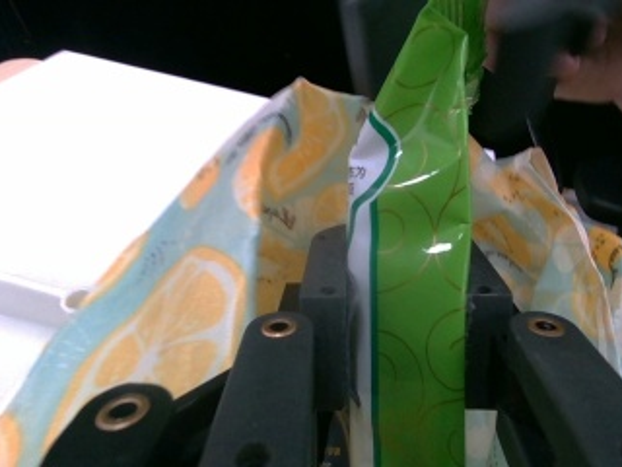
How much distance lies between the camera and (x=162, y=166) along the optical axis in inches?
14.76

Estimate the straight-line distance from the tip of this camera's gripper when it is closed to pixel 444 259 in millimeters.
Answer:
35

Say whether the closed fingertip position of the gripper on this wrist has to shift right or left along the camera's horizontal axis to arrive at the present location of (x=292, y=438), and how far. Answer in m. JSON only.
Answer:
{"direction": "left", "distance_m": 0.022}

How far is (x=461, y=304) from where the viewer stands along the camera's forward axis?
0.252ft

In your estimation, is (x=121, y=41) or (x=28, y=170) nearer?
(x=28, y=170)

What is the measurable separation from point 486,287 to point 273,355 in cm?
4.4

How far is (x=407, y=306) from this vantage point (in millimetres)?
78

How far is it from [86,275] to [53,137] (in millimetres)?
173

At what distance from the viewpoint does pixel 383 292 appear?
7.9 cm

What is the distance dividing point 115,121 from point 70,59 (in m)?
0.145

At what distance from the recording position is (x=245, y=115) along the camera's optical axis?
0.448 metres

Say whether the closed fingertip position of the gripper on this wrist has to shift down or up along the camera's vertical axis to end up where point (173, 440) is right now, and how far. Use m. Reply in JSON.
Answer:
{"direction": "down", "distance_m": 0.022}

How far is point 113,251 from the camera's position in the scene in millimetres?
303

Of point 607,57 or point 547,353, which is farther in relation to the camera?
point 607,57

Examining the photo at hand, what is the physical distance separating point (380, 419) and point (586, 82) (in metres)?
0.192

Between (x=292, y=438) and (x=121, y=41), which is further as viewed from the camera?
(x=121, y=41)

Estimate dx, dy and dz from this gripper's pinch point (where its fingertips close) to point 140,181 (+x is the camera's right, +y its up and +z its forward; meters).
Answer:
(-0.158, 0.050, 0.246)

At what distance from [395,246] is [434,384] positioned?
2.7 cm

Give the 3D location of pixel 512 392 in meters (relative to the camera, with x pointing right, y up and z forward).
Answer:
(0.036, -0.028, 0.072)

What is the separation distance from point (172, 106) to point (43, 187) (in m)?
0.155

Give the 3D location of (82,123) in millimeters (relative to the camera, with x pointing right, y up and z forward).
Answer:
(-211, 102, 411)

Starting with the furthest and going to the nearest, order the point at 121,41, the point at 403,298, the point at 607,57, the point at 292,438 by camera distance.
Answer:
the point at 121,41 → the point at 607,57 → the point at 403,298 → the point at 292,438

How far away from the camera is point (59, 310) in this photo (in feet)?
0.784

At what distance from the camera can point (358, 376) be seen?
0.082m

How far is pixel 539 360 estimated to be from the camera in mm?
62

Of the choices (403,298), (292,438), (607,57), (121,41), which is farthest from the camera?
(121,41)

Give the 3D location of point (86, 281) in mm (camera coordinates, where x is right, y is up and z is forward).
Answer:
(-143, -31, 283)
